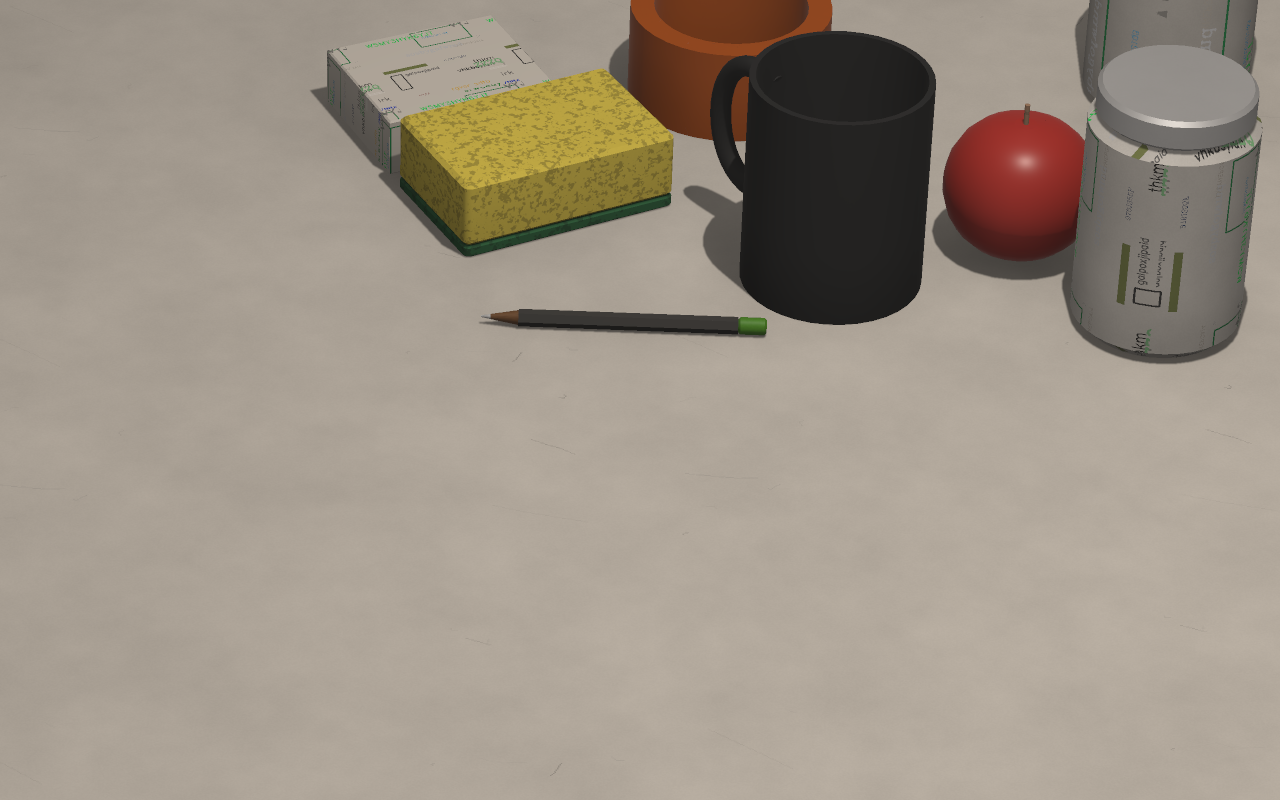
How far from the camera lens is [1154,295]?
2257mm

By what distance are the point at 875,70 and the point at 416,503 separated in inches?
12.59

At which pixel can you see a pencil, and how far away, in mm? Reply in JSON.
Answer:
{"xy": [632, 321], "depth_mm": 2283}

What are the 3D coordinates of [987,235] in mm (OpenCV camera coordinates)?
(162, -76, 2318)

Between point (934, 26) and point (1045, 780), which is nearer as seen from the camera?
point (1045, 780)

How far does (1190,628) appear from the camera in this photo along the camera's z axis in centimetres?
211.0

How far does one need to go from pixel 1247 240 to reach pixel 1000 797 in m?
0.372

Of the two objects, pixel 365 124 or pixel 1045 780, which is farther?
pixel 365 124

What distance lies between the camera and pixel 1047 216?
7.572ft

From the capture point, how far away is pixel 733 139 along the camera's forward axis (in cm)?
234.8

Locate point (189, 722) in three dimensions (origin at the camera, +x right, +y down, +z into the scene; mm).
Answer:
(-184, 132, 2034)

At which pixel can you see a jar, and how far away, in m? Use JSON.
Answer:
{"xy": [1166, 201], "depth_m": 2.229}

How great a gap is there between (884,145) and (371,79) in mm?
293

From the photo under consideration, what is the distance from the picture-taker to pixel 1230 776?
2.026 m

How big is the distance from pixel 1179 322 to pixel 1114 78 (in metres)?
0.116

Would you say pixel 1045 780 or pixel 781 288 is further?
pixel 781 288

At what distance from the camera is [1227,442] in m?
2.227

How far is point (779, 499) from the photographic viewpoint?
2.179m

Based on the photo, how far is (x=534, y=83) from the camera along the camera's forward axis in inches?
94.97
